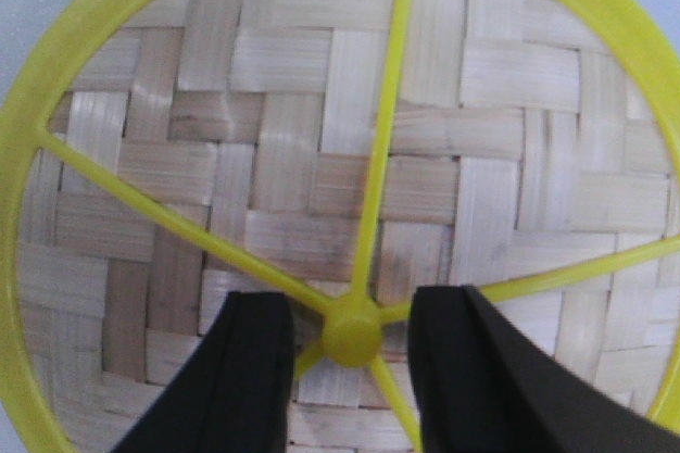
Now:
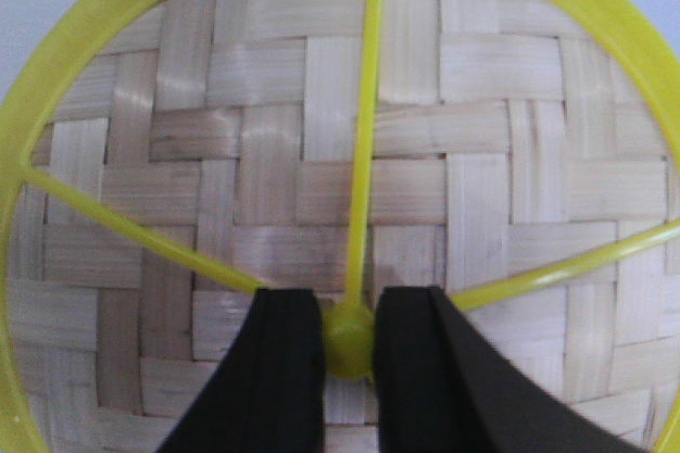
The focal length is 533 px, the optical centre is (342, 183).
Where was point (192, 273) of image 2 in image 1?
moved
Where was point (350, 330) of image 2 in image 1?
moved
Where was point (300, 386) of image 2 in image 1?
on the gripper
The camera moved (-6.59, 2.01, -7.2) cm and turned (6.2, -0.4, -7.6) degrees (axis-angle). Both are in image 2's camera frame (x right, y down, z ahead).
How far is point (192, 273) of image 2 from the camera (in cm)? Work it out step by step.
Match in image 1: it moved, so can't triangulate
Estimated depth ≈ 13.3 cm
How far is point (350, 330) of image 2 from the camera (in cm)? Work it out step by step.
Match in image 1: it moved, so can't triangulate
Estimated depth ≈ 11.2 cm
